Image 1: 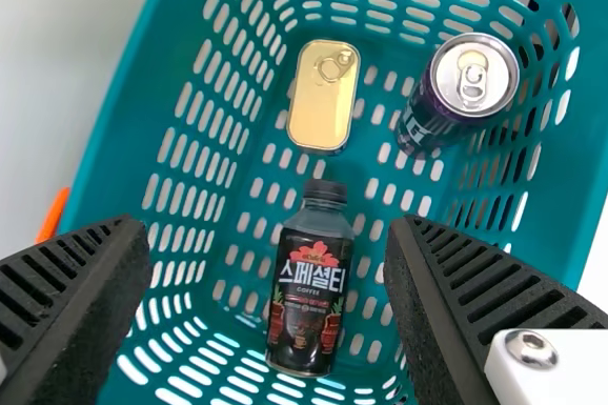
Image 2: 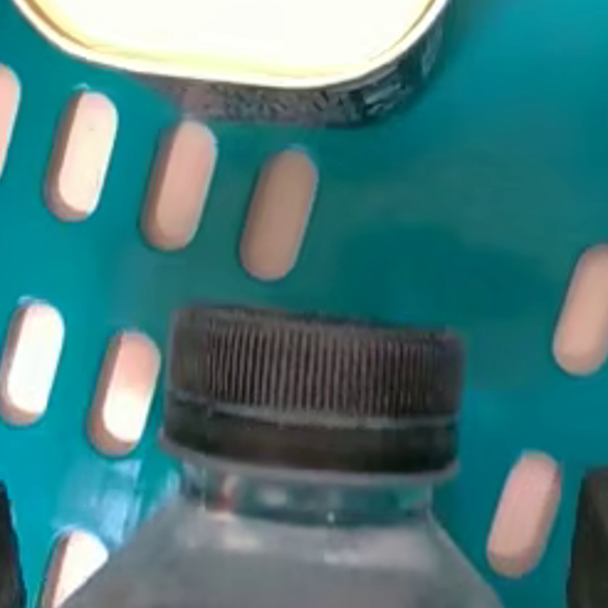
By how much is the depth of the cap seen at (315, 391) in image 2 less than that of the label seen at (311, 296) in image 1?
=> 22.2 centimeters.
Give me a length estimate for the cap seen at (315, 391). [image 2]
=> Approx. 3.7 centimeters.
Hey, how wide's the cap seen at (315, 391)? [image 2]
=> Approx. 1.8 centimeters.
